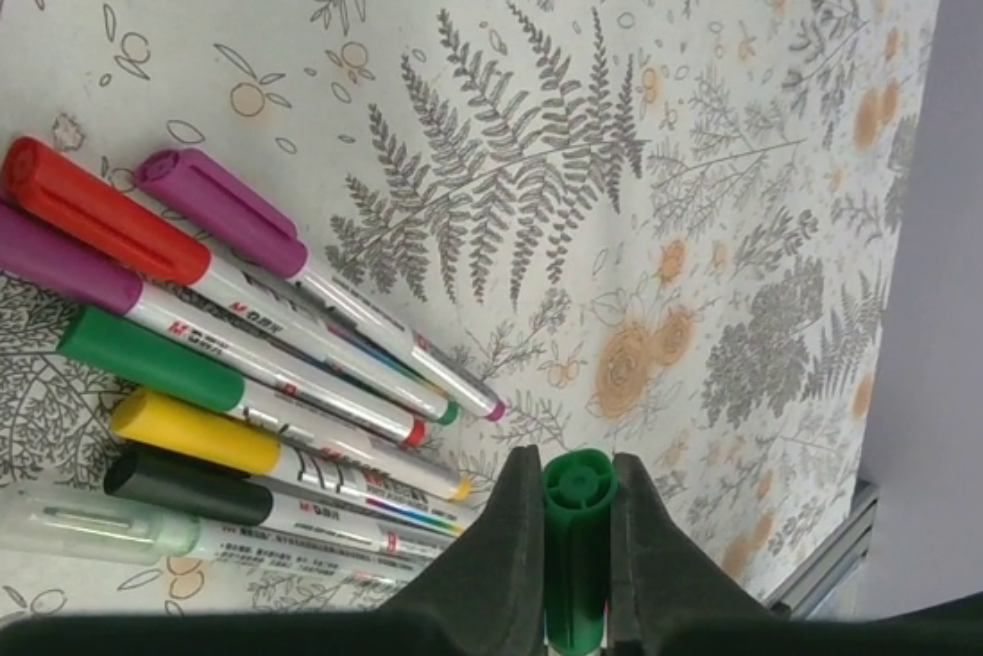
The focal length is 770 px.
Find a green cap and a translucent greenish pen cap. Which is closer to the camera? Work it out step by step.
Green cap: at (108, 343), depth ≈ 16.4 cm
Translucent greenish pen cap: at (577, 474), depth ≈ 12.5 cm
Comparison: 12.5 < 16.4
Answer: translucent greenish pen cap
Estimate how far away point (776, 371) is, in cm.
49.0
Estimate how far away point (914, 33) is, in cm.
53.9
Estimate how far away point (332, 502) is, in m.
0.23
